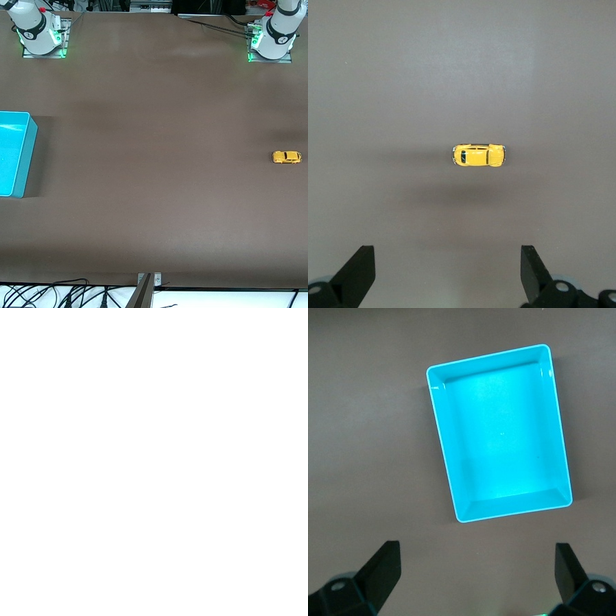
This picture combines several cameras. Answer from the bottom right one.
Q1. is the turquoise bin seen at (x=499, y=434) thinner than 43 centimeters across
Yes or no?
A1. yes

